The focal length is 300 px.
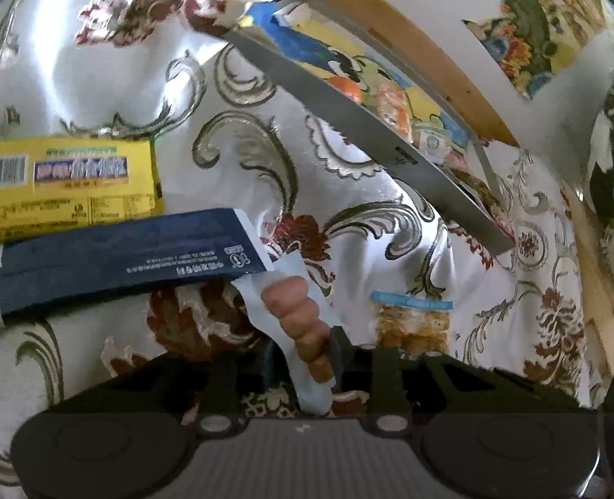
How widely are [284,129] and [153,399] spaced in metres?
0.14

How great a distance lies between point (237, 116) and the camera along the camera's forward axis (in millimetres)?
152

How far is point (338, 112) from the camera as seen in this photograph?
8.04 inches

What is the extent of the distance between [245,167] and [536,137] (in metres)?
0.72

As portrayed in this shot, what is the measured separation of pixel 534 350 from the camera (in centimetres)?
27.5

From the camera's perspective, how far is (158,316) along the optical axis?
0.13 metres

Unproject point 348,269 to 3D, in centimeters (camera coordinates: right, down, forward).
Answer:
(2.8, 1.3, 20.1)

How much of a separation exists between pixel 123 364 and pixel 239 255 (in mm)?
78

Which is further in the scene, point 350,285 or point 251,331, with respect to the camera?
point 350,285

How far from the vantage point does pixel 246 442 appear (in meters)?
0.05

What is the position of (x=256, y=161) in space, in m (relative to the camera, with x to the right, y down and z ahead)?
(-0.029, -0.050, 0.164)

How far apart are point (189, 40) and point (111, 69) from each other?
0.05m

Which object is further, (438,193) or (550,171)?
(550,171)

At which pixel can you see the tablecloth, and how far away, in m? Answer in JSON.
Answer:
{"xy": [342, 193], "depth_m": 0.169}

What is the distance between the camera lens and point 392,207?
0.17 meters

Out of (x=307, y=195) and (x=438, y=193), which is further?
(x=438, y=193)

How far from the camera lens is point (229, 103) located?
15.0cm

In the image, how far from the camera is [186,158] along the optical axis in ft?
0.52

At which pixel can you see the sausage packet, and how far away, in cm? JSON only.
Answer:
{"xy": [297, 322], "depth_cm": 14.2}
